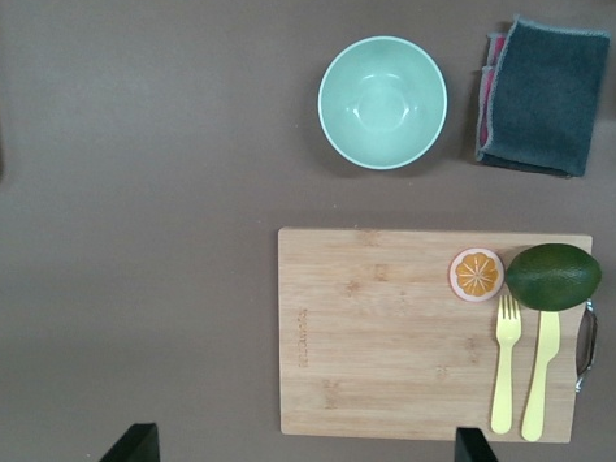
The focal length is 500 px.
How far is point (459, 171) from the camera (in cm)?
53.2
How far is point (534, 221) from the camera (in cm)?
53.7
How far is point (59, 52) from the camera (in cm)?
53.1
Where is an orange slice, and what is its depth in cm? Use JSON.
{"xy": [476, 272], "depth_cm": 53.4}
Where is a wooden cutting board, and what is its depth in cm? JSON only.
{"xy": [386, 357], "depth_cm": 56.2}
